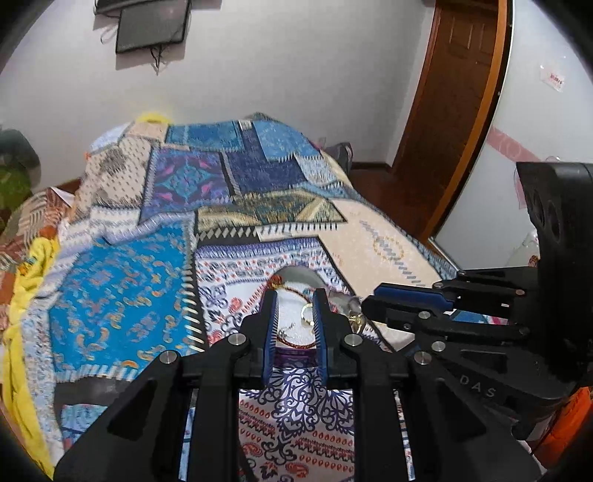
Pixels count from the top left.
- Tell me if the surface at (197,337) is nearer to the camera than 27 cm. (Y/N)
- Y
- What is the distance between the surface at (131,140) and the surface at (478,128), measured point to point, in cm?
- approx. 136.2 cm
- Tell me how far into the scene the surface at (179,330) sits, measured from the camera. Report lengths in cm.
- approx. 17.8 cm
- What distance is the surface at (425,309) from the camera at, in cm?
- approx. 11.2 cm
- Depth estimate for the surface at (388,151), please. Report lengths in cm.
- approx. 203.7 cm
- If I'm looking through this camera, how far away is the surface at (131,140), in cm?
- approx. 44.6 cm
